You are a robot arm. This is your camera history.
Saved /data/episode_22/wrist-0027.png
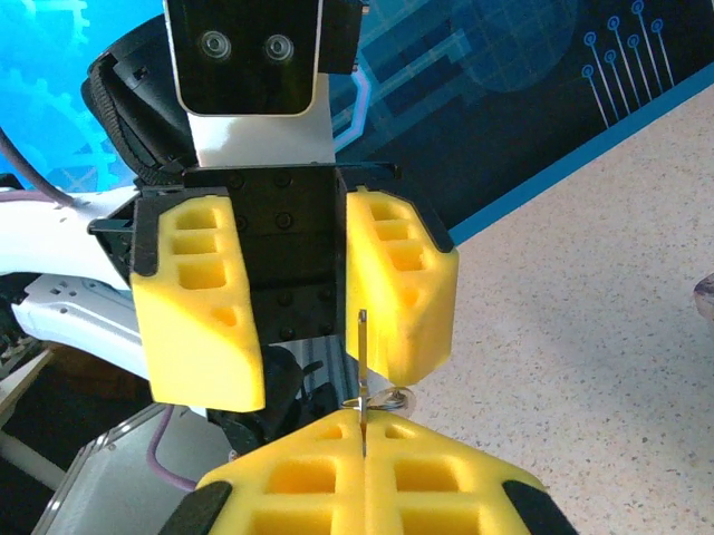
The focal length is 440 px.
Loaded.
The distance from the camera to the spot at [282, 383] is 39.7 cm.
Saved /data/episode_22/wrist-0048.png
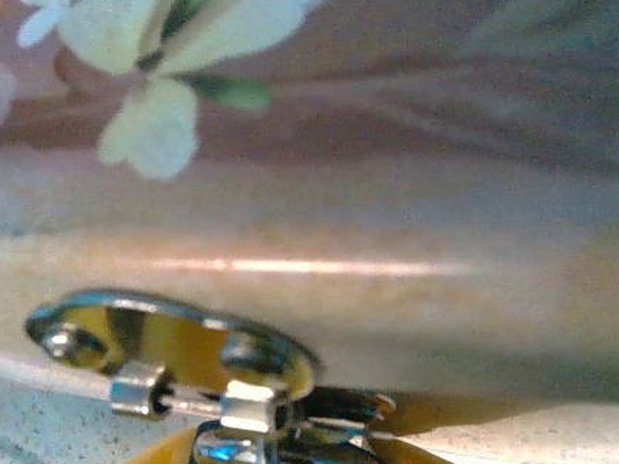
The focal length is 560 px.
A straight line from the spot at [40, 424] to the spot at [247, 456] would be 24.6 cm long.
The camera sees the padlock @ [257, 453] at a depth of 6.6 cm.
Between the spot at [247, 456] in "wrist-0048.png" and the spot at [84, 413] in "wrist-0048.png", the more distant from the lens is the spot at [84, 413] in "wrist-0048.png".
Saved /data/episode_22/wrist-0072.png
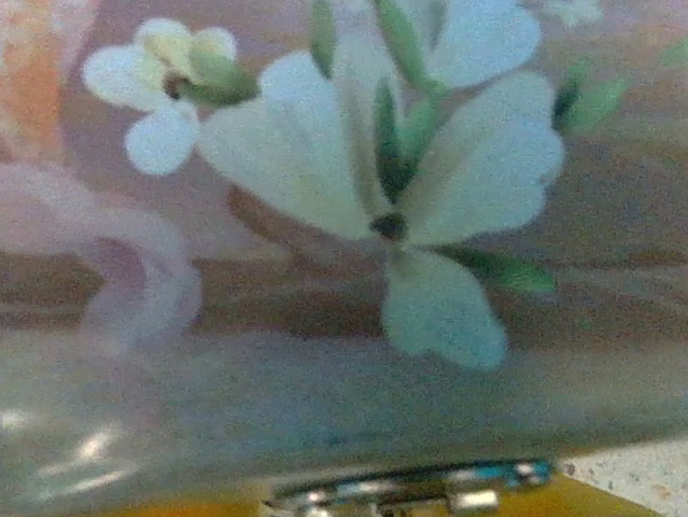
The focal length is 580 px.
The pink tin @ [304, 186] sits 4.8 cm from the camera.
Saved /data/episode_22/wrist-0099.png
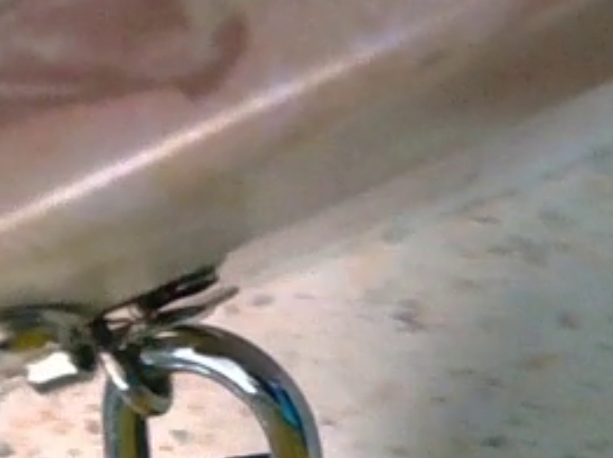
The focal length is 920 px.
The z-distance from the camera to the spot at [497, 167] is 12.1 cm.
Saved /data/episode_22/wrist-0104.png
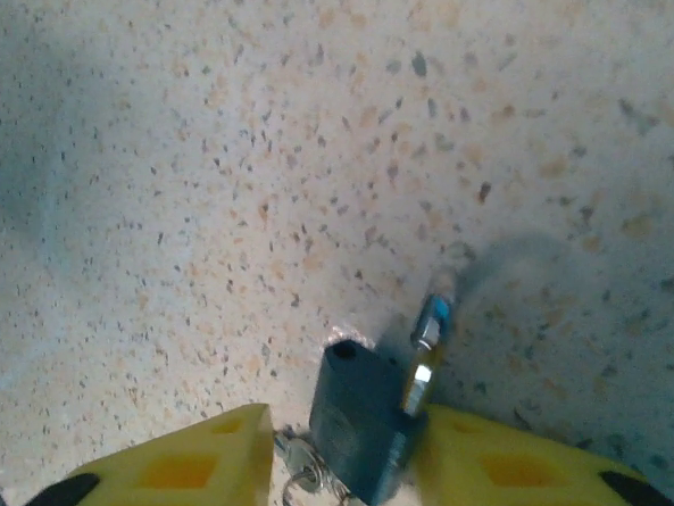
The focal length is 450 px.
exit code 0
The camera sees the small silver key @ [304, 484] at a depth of 11.3 cm.
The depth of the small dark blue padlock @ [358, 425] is 8.2 cm.
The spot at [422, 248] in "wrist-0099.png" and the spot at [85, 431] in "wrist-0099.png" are 6.5 cm apart.
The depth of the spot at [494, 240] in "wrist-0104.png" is 8.4 cm.
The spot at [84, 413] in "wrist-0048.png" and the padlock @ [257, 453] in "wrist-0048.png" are 22.1 cm apart.
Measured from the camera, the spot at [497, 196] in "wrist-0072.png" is 4.9 cm away.
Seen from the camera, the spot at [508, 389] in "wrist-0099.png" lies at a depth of 12.1 cm.
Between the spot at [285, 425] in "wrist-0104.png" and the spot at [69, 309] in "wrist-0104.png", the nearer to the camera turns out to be the spot at [285, 425] in "wrist-0104.png".
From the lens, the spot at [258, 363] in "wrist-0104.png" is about 12.1 cm away.
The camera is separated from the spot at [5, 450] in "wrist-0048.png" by 27.9 cm.
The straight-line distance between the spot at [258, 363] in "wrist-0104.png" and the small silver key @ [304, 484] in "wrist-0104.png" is 3.3 cm.
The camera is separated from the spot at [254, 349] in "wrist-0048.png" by 5.0 cm.
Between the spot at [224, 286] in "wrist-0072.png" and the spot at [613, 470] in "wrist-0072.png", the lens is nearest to the spot at [224, 286] in "wrist-0072.png".
